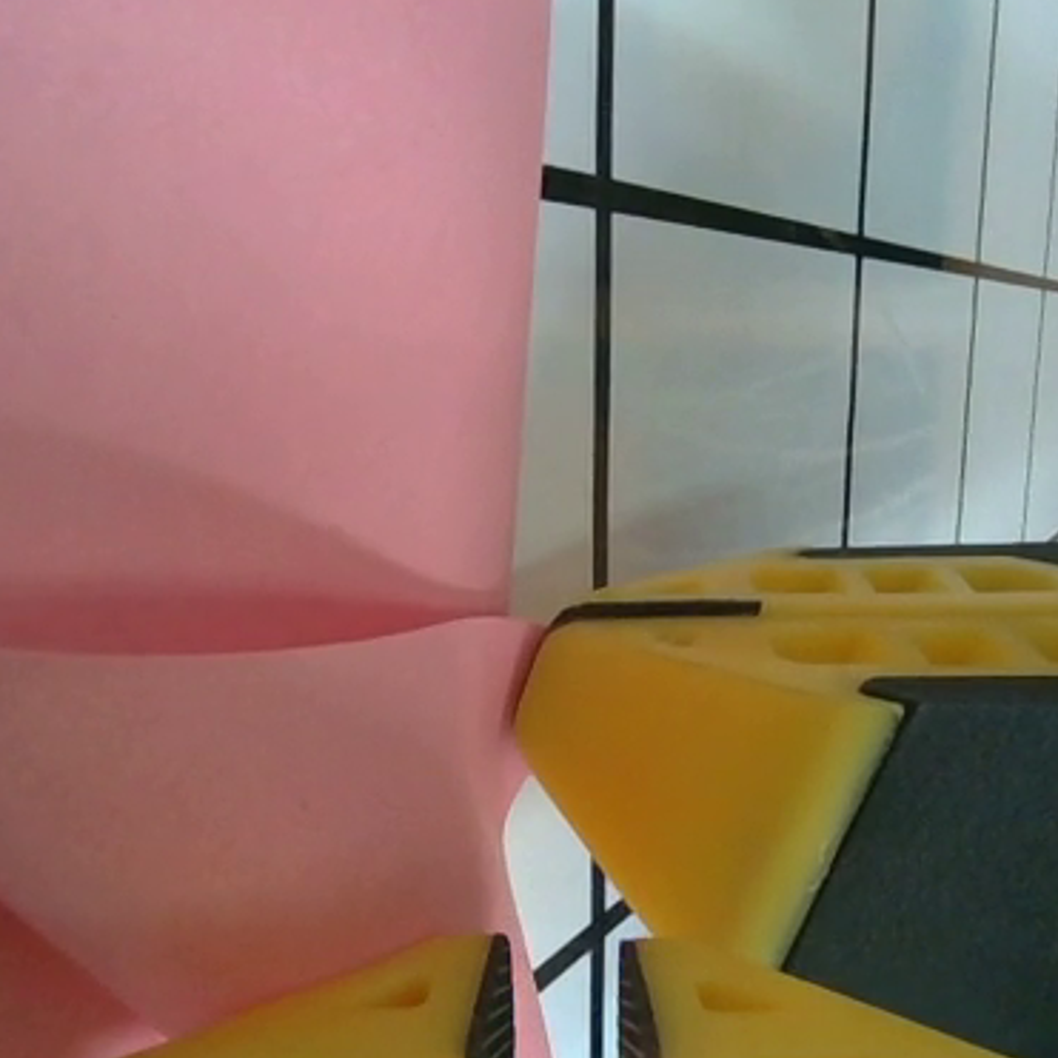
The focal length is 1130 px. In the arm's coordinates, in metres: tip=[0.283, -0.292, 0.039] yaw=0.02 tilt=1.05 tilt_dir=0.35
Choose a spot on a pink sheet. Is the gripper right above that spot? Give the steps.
Pink sheet: at (95, 215)
Where the gripper would land: (348, 917)
Offset right in the image ≈ -0.019 m
Offset up in the image ≈ 0.061 m
Image right, in the arm's axes = (cos(yaw), sin(yaw)) = (cos(0.02), sin(0.02)) = (1.000, 0.020)
Image up, in the arm's axes = (-sin(yaw), cos(yaw)) = (-0.020, 1.000)
Move = offset right × image right + offset up × image up = -0.019 × (1.000, 0.020) + 0.061 × (-0.020, 1.000) = (-0.020, 0.061) m
New position = tip + move = (0.283, -0.292) + (-0.020, 0.061) = (0.263, -0.231) m
Length of the move = √((-0.020)² + 0.061²) = 0.064 m
Lined up (within 0.02 m)? 0.064 ≥ 0.02, so no
